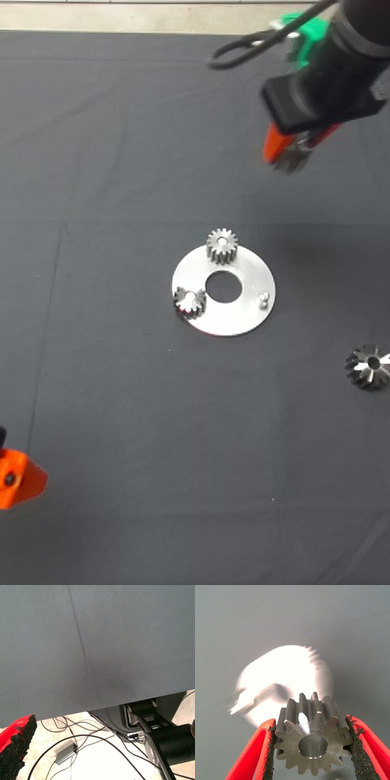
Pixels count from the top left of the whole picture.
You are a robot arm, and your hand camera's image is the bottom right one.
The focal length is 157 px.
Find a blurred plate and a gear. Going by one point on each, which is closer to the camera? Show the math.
Blurred plate: at (285, 684), depth ≈ 23.7 cm
Gear: at (312, 741), depth ≈ 8.5 cm
Compare the depths: 8.5 < 23.7
Closer to the camera: gear
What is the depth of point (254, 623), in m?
0.23
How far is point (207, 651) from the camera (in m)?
0.23
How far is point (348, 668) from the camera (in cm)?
24.2
